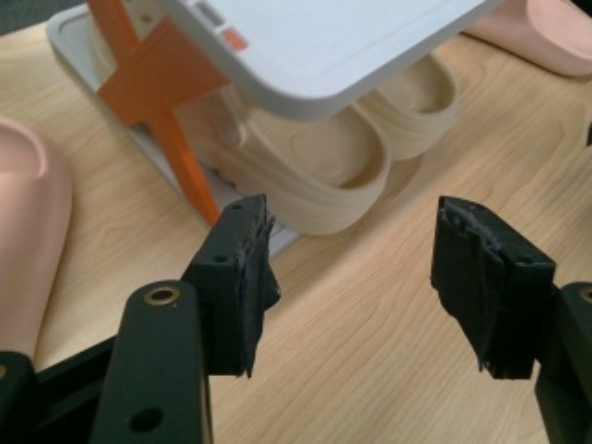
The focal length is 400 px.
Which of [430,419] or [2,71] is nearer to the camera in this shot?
[430,419]

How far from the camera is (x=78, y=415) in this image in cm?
6.3

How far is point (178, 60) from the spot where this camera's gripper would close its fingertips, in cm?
11.8

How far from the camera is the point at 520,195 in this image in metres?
0.353

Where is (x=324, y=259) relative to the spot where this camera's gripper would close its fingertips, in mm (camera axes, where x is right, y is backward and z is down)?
(7, -179, 20)

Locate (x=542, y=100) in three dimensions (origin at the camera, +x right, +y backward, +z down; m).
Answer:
(0.262, -0.412, -0.128)

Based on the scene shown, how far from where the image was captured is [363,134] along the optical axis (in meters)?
0.275

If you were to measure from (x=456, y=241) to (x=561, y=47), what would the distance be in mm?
444

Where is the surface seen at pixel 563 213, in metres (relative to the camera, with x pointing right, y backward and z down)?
(0.244, -0.354, -0.008)

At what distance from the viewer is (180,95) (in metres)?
0.194

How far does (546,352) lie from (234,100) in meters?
0.204

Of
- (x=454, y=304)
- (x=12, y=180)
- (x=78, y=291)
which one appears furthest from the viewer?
(x=78, y=291)

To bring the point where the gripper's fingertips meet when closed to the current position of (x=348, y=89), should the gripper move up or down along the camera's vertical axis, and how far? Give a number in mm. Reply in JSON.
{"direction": "up", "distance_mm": 53}

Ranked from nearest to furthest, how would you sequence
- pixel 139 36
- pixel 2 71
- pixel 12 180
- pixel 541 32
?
pixel 139 36
pixel 12 180
pixel 2 71
pixel 541 32

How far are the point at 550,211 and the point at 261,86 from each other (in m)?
0.328

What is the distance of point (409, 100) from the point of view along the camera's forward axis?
0.320 meters

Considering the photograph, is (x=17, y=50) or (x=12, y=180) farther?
(x=17, y=50)

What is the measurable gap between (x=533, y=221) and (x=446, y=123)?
0.128 meters

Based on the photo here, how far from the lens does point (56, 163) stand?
9.98 inches

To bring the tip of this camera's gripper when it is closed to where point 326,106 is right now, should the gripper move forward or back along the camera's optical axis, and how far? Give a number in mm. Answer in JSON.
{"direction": "forward", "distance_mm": 21}

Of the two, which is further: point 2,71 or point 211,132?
point 2,71

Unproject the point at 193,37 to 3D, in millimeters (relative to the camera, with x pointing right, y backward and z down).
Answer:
(-36, -142, -65)

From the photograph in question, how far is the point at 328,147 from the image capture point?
276 millimetres

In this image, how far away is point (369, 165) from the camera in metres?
0.271

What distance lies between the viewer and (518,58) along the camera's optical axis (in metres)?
0.434

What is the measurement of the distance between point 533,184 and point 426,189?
11.3 centimetres

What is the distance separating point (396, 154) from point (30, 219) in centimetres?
24.4
